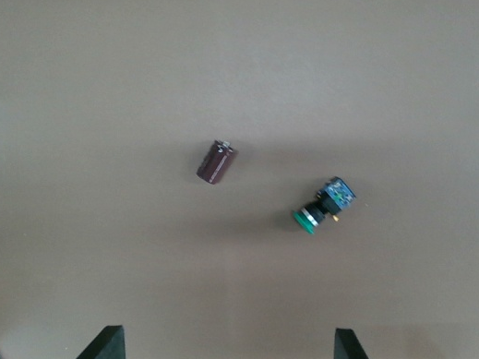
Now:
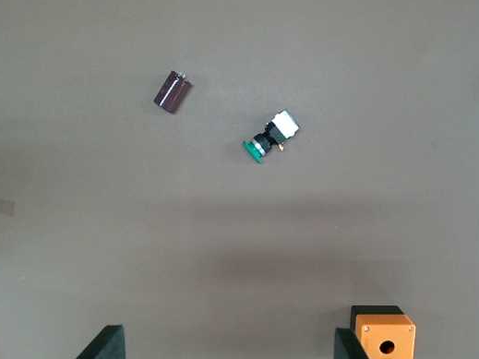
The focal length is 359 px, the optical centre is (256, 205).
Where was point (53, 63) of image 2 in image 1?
[85, 133]
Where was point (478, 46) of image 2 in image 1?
out of view
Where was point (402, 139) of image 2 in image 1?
[465, 202]
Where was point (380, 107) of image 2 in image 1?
[442, 169]
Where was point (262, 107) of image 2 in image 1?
[312, 173]
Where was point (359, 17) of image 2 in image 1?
[421, 72]
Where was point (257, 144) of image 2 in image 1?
[309, 216]
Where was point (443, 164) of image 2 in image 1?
out of view
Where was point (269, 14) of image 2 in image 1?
[319, 73]
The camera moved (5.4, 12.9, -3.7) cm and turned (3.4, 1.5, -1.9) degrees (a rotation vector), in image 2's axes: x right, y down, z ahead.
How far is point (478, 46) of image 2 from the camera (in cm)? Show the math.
Same point in image 1: out of view, so can't triangulate
Depth by eye ≈ 49.5 cm
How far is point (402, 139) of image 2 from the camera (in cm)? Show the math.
Same point in image 1: (465, 202)
Lens distortion: small
Without the rotation = (465, 202) rotated by (-3.4, -1.5, 1.9) degrees = (453, 230)
Parallax in y = 230 - 139 = 91 px
Pixels from centre = 230 - 205 = 25 px
Depth = (focal length · move down - pixels from centre · move ahead) / parallax = (359 · 12.9 - 25 · (-3.7)) / 91 = (4631.1 - (-92.5)) / 91 = 4723.6 / 91 = 51.9 cm
